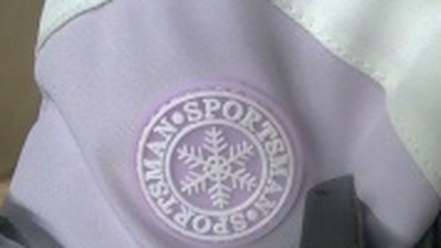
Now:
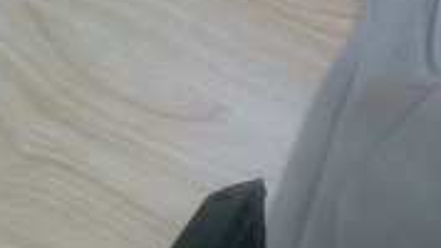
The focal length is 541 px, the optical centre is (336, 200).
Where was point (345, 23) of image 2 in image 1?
out of view
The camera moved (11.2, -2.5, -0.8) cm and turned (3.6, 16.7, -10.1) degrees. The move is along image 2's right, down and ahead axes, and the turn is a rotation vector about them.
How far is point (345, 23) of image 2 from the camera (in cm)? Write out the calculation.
Same point in image 1: out of view, so can't triangulate
Depth ~ 19.3 cm
